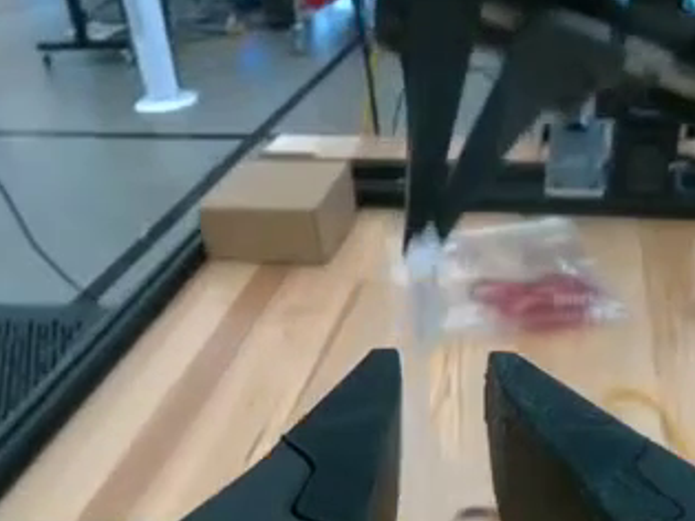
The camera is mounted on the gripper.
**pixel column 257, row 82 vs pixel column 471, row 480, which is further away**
Pixel column 257, row 82

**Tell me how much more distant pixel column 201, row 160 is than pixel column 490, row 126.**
2.77 m

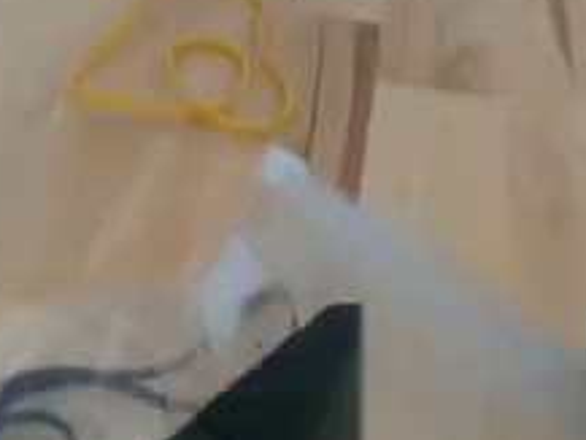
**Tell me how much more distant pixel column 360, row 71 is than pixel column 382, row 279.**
0.06 m

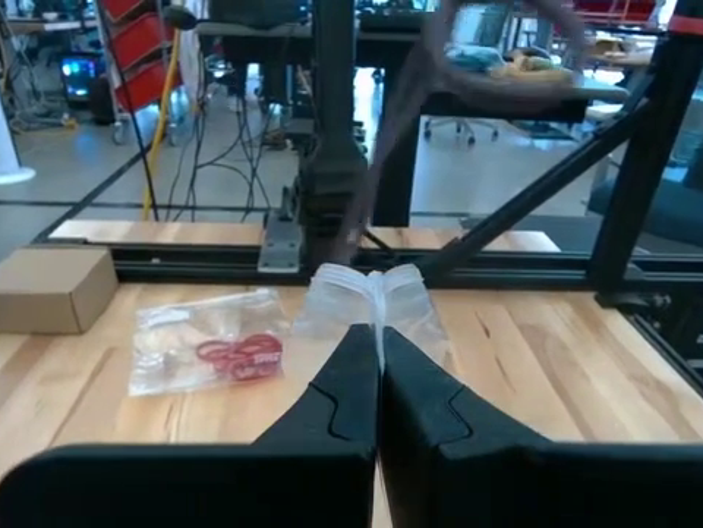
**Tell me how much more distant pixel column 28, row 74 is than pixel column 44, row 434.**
3.64 m

